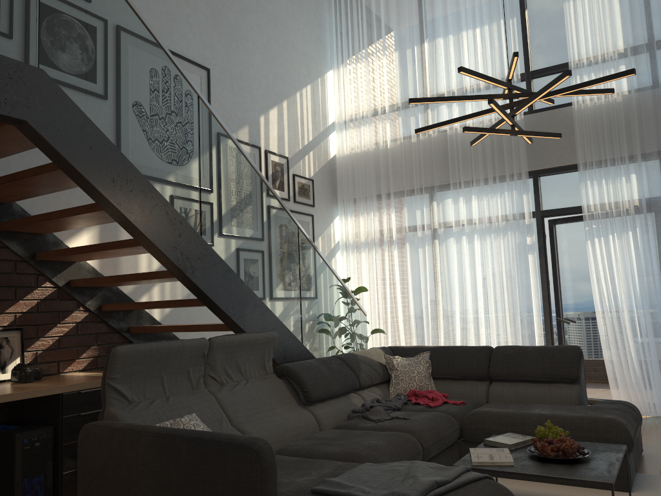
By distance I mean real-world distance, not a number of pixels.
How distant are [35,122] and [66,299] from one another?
1.73m

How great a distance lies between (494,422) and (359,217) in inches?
146

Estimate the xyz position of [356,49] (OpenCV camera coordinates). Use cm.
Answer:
(33, -248, 716)

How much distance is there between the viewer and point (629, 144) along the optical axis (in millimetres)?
5599

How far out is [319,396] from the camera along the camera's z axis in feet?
12.1

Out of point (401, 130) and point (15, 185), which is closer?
point (15, 185)

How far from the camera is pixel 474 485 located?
7.26 feet

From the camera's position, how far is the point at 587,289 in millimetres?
5991

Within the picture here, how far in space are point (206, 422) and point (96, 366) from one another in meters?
1.56

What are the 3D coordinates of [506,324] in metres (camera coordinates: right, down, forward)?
(1.84, 0.80, 5.97)

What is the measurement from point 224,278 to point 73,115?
1299mm

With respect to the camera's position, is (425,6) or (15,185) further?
(425,6)

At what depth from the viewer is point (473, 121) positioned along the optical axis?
6321mm

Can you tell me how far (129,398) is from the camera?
2745mm

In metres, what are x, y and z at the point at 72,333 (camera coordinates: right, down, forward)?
(-1.79, 0.59, 3.97)

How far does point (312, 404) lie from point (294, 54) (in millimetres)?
4487

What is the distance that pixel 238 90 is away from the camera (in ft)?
18.9

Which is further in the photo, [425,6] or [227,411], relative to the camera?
[425,6]

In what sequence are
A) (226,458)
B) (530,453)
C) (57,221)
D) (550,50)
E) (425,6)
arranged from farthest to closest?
(425,6), (550,50), (57,221), (530,453), (226,458)

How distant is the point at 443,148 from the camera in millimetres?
6630

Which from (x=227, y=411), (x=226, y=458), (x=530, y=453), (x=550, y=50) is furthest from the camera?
(x=550, y=50)

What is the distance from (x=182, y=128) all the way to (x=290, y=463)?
2014 mm

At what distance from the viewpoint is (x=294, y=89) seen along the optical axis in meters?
6.66
